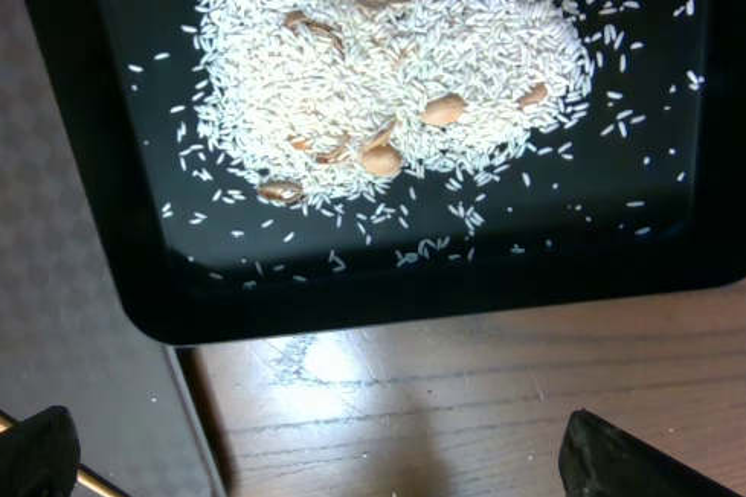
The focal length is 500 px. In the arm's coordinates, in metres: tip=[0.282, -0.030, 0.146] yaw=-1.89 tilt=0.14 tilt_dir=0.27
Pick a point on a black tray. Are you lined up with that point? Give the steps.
Black tray: pixel (716, 215)
Where the gripper would land: (338, 245)
Offset right in the picture: about 0.163 m
Offset up in the picture: about 0.020 m
Picture right, in the arm's axes = (cos(yaw), sin(yaw)) = (cos(-1.89), sin(-1.89)) = (-0.314, -0.949)
Picture up, in the arm's axes = (-sin(yaw), cos(yaw)) = (0.949, -0.314)
Move = offset right * picture right + offset up * picture up = 0.163 * (-0.314, -0.949) + 0.020 * (0.949, -0.314) = (-0.032, -0.161) m
Goal = tip + move = (0.282, -0.030) + (-0.032, -0.161) = (0.250, -0.191) m
Length of the move = sqrt((-0.032)^2 + (-0.161)^2) = 0.164 m
Lined up (within 0.02 m)? 0.164 >= 0.02, so no
